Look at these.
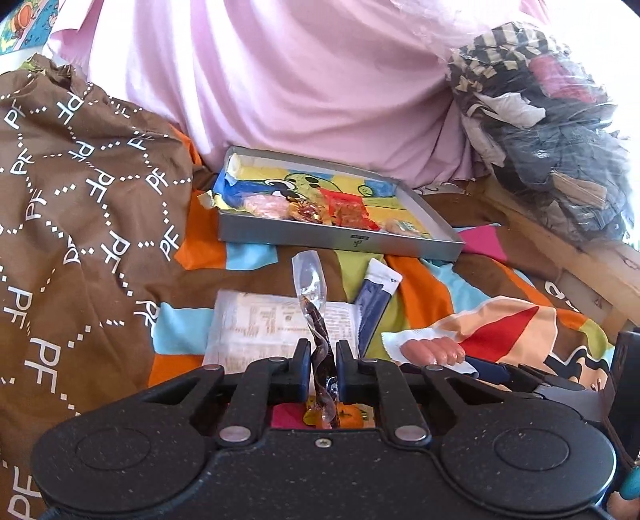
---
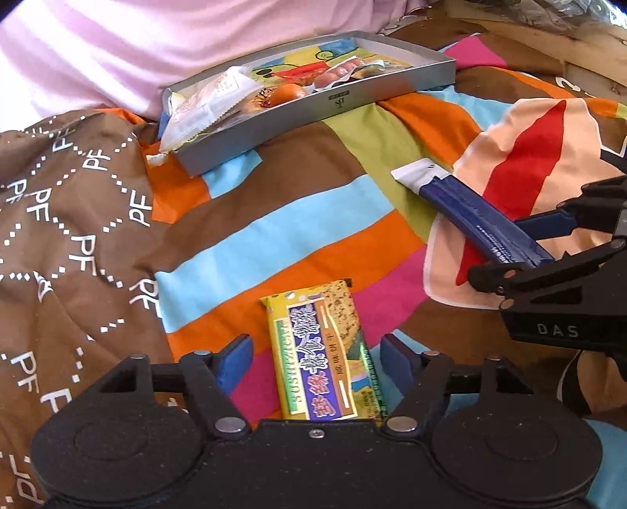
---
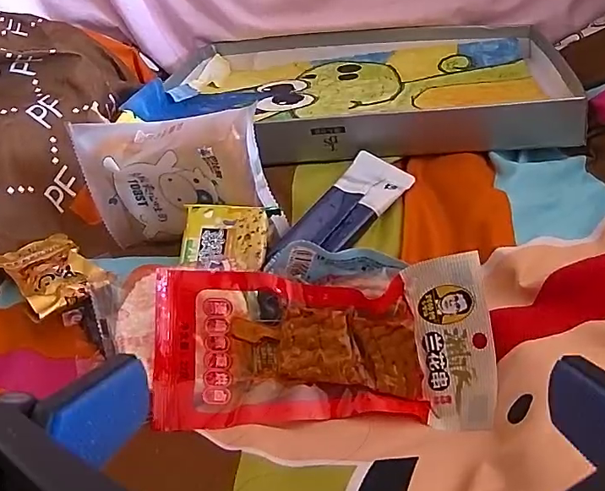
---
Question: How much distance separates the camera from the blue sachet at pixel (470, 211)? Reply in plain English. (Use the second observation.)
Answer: Close to 18.7cm.

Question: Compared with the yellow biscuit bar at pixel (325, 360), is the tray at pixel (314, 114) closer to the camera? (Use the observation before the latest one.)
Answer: no

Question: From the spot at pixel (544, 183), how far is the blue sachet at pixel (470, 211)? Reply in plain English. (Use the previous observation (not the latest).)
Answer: Estimated: 9.4cm.

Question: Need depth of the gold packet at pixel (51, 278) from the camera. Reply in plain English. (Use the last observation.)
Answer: Its depth is about 36.5cm.

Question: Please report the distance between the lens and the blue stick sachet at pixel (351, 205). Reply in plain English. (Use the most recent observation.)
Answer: About 39.6cm from the camera.

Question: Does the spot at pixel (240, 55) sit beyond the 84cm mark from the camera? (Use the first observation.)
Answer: no

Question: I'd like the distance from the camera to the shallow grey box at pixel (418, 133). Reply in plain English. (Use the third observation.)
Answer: Estimated at 41.5cm.

